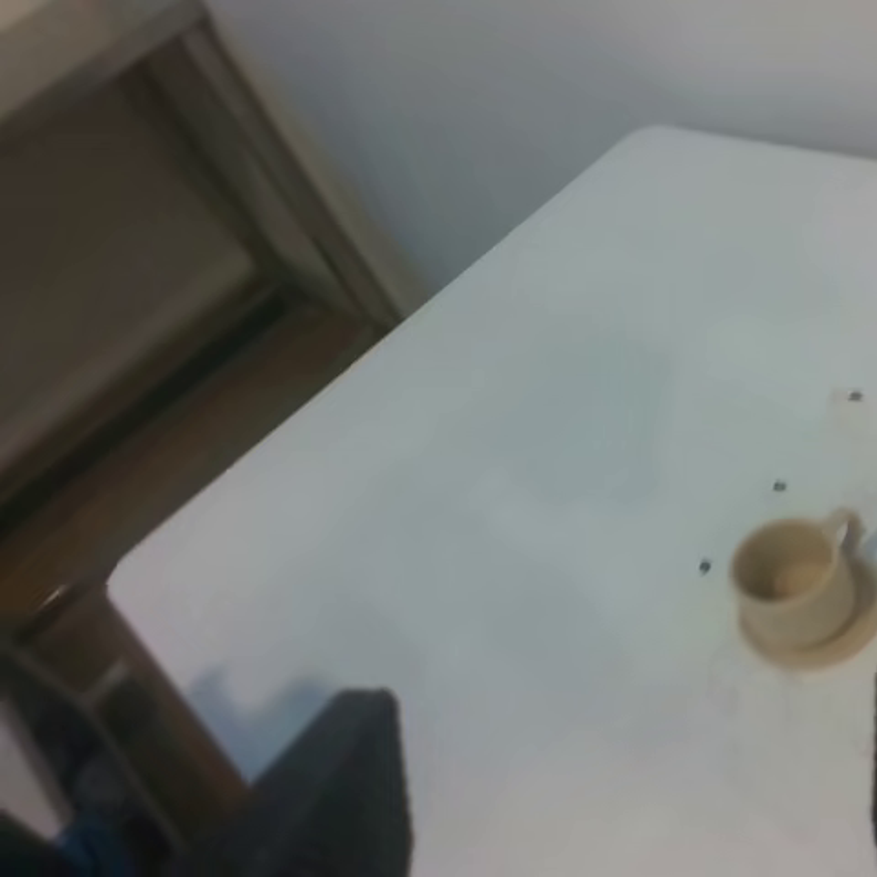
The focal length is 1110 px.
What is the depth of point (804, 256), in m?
0.764
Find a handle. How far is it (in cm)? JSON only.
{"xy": [843, 519], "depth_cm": 54.9}
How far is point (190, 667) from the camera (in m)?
0.705
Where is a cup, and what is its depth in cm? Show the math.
Location: (793, 583)
Edges: (791, 520), (815, 645)
Apparent span = sqrt((815 - 791)^2 + (645 - 520)^2) = 127 px
True span ≈ 6.1 cm
Depth = focal length * true span / apparent span = 1110 * 6.1 / 127 = 53.3 cm
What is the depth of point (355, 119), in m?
1.518
